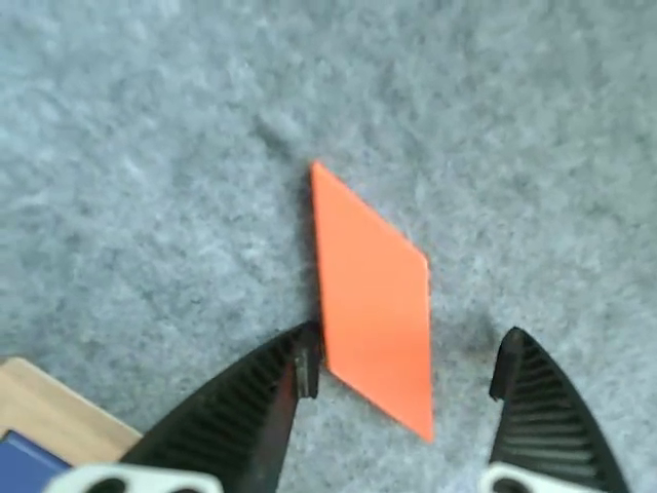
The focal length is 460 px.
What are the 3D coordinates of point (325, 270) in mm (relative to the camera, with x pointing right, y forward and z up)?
(-3, 105, -5)

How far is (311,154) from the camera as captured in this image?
0.344ft

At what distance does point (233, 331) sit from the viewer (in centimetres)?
11.2

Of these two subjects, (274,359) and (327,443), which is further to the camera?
(327,443)

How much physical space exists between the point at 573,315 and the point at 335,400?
66mm

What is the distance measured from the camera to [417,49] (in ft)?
0.338

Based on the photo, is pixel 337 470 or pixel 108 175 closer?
pixel 108 175

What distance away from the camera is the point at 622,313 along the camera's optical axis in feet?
0.410

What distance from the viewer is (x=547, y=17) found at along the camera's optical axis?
105mm

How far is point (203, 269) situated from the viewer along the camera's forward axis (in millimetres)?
107

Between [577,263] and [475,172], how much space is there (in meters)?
0.037

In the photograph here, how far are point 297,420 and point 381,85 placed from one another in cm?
8.5

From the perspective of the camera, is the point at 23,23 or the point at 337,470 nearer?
the point at 23,23

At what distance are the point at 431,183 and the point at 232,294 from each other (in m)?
0.054

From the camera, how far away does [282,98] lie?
0.333 ft

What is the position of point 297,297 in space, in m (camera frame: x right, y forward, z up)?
(-0.011, 0.112, -0.012)

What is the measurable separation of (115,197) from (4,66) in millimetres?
33

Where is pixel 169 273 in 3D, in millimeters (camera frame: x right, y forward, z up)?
(-39, 107, -6)

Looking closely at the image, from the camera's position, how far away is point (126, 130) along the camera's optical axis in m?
0.099

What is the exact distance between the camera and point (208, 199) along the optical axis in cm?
10.4
